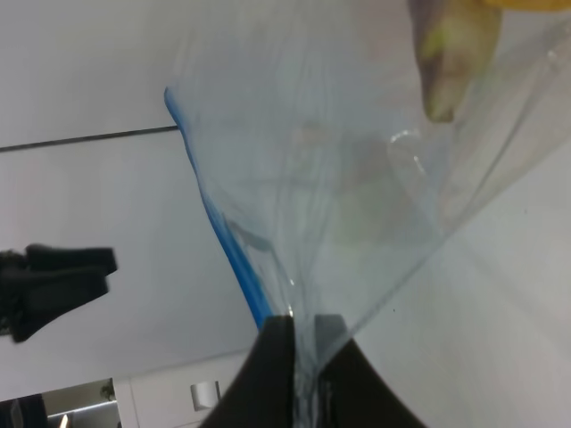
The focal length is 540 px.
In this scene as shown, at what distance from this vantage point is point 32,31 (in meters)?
0.63

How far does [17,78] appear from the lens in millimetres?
639

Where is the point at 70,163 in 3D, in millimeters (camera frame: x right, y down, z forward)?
(-275, -65, 695)

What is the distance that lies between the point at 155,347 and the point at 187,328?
0.05 meters

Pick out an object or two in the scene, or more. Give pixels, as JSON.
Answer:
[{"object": "blue strip", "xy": [234, 259]}]

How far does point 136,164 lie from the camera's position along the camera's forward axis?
71.6 cm

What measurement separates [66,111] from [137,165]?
10.7 cm

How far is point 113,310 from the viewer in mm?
771

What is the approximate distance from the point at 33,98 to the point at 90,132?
0.07 m

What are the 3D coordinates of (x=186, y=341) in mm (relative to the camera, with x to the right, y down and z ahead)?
(-154, 194, 830)

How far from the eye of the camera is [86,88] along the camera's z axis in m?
0.66

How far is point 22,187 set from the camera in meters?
0.69

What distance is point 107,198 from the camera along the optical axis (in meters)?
0.72

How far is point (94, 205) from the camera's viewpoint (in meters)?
0.72

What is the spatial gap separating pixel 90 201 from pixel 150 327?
0.21 m
